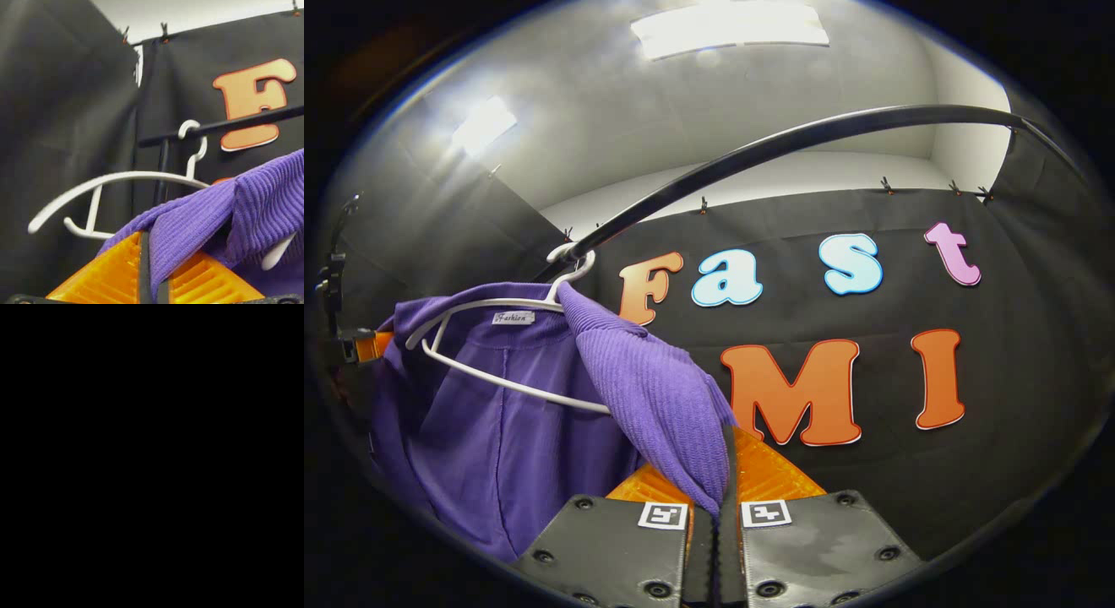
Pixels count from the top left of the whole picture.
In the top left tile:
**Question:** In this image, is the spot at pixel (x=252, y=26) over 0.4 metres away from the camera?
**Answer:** yes

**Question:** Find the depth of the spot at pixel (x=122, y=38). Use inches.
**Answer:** 43.5 inches

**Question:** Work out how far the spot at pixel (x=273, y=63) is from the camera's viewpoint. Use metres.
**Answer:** 0.846 metres

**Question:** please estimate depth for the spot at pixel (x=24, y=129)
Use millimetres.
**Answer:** 660 millimetres

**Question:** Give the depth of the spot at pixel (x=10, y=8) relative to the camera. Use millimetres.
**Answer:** 604 millimetres

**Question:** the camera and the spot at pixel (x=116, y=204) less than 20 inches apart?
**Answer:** no

